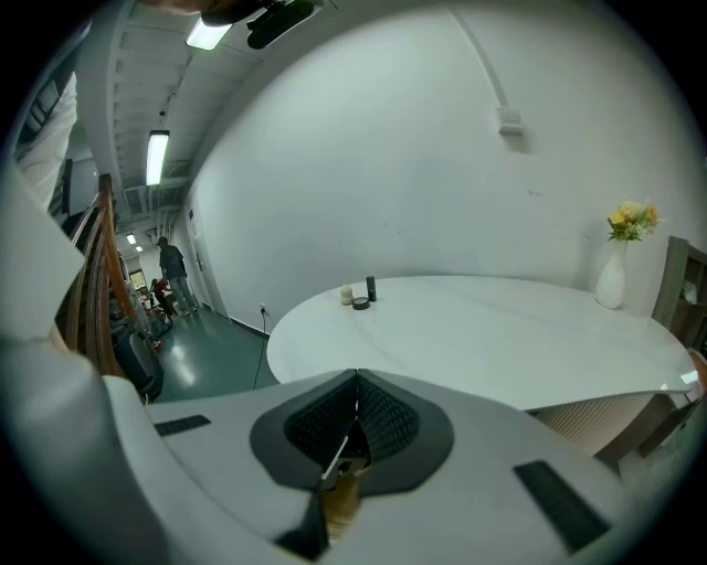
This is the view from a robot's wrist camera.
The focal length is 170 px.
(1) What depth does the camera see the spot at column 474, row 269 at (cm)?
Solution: 55.9 cm
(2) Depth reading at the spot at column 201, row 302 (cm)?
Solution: 325.5 cm
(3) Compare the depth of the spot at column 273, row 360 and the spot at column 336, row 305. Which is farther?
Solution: The spot at column 336, row 305
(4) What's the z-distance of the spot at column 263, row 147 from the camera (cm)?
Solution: 84.8 cm
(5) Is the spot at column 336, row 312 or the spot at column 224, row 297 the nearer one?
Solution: The spot at column 336, row 312
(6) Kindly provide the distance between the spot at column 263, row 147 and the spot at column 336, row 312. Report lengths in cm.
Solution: 123.1 cm
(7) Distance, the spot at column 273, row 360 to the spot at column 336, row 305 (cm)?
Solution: 24.5 cm
